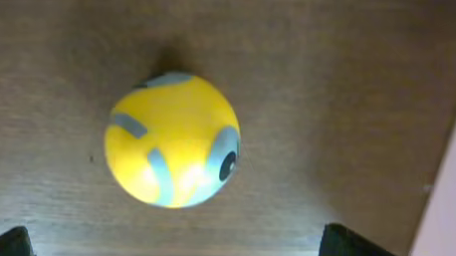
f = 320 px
How far should the jaws open to grab the yellow ball (millimetres)? Return JSON.
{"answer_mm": 55}
Let me know the depth of the yellow ball. Give it in millimetres. Return JSON.
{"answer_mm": 118}
